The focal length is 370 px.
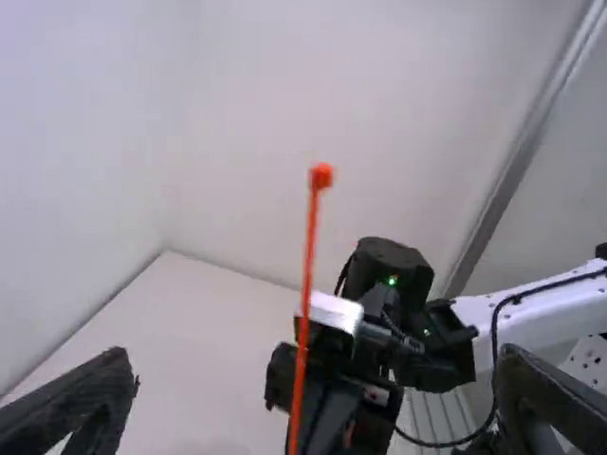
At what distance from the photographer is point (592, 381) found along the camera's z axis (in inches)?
16.04

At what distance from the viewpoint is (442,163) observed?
911 millimetres

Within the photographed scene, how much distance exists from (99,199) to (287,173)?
1.444 feet

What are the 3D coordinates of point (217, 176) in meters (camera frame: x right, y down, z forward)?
(-0.248, -0.143, 0.975)

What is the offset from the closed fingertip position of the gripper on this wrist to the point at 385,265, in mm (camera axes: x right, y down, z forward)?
(61, -5, 215)

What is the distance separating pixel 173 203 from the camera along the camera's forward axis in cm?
101.4

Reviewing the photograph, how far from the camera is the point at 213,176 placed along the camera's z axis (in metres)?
0.98

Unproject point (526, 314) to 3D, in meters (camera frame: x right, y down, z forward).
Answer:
(0.209, 0.081, 0.356)

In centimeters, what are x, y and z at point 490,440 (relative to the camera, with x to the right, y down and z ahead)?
(23.6, 27.5, 48.2)

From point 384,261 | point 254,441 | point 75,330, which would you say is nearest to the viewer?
point 384,261

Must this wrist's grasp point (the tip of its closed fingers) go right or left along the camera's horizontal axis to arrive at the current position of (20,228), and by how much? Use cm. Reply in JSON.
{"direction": "left", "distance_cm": 41.1}

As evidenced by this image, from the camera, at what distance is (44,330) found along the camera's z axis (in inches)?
24.73

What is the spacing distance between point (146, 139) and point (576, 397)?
86.4 cm

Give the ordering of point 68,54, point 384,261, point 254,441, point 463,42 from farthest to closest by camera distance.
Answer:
point 463,42 > point 254,441 > point 68,54 > point 384,261

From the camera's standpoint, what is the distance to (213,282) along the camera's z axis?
0.98 m

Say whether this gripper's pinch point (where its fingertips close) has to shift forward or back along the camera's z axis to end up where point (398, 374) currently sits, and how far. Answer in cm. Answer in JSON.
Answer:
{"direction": "forward", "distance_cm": 24.0}

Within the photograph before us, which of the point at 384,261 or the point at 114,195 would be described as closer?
the point at 384,261

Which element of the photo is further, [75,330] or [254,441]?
[75,330]

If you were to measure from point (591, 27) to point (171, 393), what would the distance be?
3.490ft

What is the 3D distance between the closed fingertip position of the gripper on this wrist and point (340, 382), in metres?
0.18

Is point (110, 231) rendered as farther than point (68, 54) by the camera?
Yes

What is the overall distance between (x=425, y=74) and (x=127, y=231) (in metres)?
0.76

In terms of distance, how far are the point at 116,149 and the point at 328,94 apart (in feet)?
1.57

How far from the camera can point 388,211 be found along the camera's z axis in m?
0.97

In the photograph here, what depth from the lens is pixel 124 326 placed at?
2.437 feet

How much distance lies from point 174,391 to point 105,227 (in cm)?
34.5

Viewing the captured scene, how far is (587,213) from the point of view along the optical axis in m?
0.88
